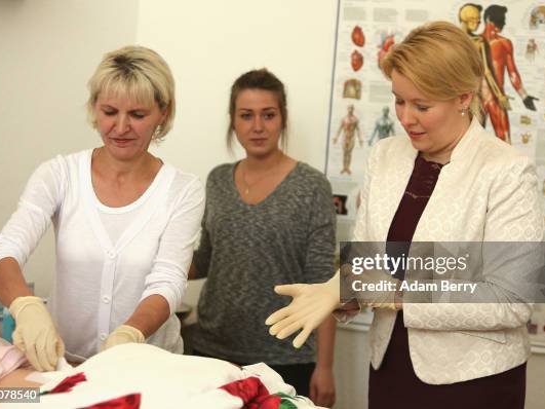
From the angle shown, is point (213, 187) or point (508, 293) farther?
point (213, 187)

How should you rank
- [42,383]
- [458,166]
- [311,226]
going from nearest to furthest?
1. [42,383]
2. [458,166]
3. [311,226]

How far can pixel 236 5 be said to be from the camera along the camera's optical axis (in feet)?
8.89

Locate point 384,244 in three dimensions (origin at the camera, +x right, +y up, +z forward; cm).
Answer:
(24, -8, 159)

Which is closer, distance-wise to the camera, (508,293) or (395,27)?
(508,293)

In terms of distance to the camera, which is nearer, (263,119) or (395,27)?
(263,119)

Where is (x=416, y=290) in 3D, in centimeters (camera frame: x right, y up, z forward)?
(29, -17, 149)

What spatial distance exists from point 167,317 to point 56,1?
131 cm

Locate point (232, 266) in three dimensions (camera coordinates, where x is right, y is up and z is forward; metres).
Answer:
(-0.11, -0.18, 2.12)

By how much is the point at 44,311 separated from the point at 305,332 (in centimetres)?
49

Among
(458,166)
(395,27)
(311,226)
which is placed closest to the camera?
(458,166)

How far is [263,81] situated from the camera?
2.15 meters

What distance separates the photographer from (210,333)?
2138 millimetres

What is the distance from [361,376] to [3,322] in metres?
1.28

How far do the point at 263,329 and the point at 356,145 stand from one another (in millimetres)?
805

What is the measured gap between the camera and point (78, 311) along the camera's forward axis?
1.57 meters

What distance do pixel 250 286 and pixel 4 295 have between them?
2.61 feet

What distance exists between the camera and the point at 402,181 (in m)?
1.62

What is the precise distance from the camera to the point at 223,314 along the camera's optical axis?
2119mm

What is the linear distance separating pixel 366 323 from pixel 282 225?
2.32 ft

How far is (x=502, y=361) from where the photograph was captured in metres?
1.49

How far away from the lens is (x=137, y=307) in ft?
4.96

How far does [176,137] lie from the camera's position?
9.16ft
